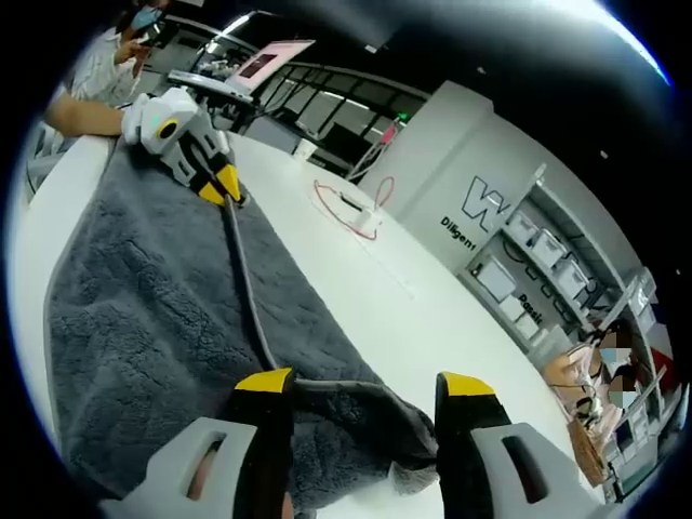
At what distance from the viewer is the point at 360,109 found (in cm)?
350.7

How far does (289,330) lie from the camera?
0.173 metres

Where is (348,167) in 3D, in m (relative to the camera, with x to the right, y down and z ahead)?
(-0.133, -1.320, 2.731)

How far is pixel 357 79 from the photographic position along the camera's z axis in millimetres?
3432

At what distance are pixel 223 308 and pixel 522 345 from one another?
2420 millimetres

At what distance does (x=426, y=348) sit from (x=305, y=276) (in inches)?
7.45

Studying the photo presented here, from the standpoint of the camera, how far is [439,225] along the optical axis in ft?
8.342

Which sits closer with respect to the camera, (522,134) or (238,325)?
(238,325)

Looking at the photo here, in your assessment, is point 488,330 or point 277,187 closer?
point 277,187

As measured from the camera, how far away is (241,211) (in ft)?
0.823

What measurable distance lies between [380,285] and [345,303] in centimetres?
11.3

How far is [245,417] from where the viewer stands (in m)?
0.061

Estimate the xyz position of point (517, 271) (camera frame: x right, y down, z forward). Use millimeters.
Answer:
(1744, 23, 2091)

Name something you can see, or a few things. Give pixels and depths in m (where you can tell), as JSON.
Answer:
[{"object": "towel", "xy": [151, 314]}, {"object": "bare table", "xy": [411, 292], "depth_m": 0.432}, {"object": "red cable", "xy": [336, 215]}]

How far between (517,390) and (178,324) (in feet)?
2.057

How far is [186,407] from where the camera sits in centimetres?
7.7

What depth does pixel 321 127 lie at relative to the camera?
12.955 ft

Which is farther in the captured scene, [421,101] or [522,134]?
[421,101]
